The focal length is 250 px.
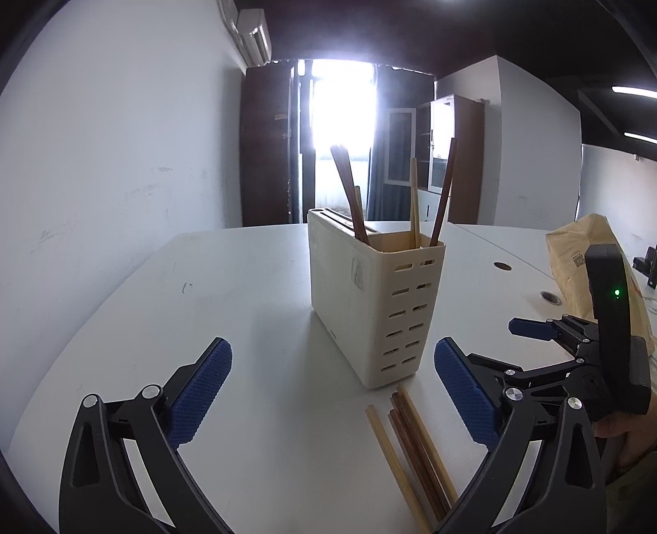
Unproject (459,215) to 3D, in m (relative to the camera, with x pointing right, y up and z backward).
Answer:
(1.177, 0.514, -2.099)

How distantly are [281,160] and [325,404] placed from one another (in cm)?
203.2

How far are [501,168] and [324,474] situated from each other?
7.811 feet

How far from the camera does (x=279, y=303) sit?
1.395ft

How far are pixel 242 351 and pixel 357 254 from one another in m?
0.209

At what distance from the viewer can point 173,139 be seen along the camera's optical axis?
0.781 metres

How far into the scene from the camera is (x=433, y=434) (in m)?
0.198

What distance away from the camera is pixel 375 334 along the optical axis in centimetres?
22.0

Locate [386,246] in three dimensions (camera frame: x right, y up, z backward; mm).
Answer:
(53, 24, -242)

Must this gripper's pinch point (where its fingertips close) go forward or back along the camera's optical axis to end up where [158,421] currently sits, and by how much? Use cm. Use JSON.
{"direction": "back", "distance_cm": 7.9}

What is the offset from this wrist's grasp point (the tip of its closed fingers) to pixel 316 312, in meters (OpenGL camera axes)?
(-0.026, -0.032, -0.270)

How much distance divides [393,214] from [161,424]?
3129 millimetres

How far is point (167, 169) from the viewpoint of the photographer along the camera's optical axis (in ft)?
2.539

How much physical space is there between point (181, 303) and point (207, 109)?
1.244 m

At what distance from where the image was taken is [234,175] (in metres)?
1.763

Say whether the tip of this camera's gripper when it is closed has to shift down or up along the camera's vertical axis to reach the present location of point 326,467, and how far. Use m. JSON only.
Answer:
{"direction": "down", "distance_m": 0.139}

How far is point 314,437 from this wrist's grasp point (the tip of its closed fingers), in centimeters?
14.6

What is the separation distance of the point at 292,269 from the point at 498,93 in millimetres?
2378

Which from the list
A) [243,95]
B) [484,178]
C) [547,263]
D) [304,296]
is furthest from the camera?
[484,178]

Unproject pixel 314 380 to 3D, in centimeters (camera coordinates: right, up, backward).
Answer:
(-2.1, -12.8, -27.4)

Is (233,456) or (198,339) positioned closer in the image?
(233,456)

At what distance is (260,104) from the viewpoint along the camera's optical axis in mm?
1698

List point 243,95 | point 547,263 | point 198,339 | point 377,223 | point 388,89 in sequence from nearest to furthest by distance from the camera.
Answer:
point 198,339
point 547,263
point 377,223
point 243,95
point 388,89

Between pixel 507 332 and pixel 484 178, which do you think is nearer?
pixel 507 332

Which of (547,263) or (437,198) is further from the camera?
(437,198)

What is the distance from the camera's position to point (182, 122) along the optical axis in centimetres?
82.2

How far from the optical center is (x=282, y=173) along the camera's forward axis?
1.971m
